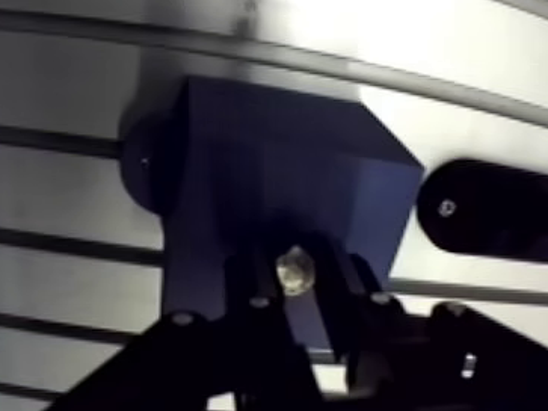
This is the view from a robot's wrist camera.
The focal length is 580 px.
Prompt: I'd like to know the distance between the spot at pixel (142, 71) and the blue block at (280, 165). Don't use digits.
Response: Nine centimetres.

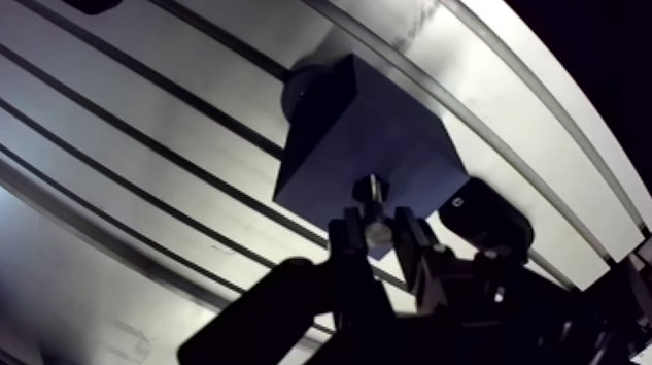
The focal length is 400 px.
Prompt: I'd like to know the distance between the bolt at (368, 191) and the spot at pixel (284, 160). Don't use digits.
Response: Six centimetres.

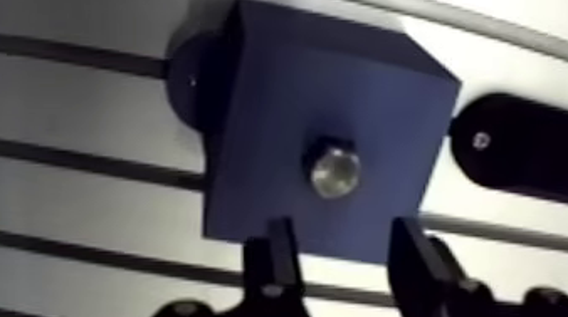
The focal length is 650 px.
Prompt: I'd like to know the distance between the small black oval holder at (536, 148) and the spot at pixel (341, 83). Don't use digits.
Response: Thirteen centimetres.

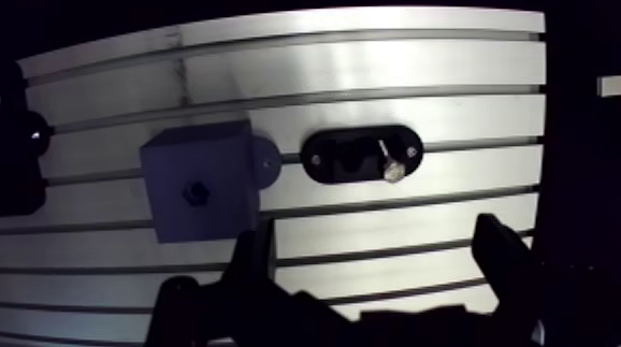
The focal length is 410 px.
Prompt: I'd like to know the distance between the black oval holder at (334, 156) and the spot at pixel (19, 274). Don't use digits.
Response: Thirty-eight centimetres.

